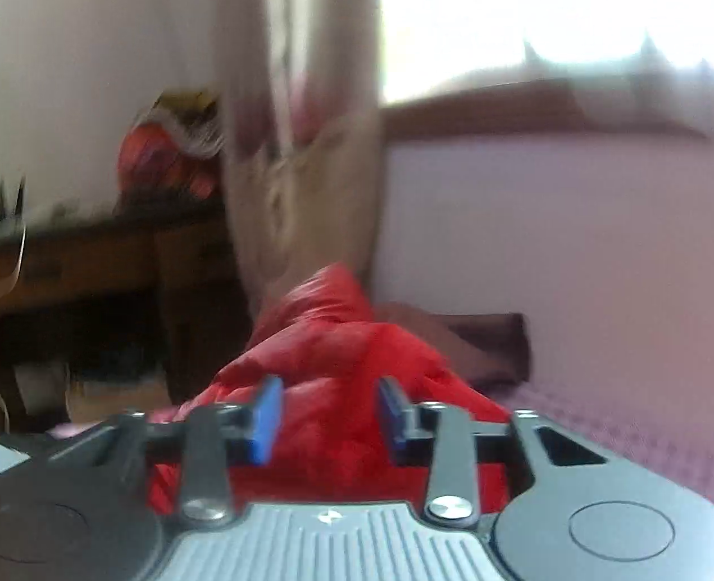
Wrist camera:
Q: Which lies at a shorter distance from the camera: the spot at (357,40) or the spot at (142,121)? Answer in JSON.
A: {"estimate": "spot at (357,40)"}
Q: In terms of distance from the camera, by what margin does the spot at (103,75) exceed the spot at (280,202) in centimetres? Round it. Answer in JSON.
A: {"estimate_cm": 41}
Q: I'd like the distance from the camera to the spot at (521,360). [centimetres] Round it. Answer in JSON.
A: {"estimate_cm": 53}
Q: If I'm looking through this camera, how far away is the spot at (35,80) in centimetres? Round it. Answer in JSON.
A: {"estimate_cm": 111}
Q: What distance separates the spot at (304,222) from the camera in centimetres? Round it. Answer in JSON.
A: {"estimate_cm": 84}
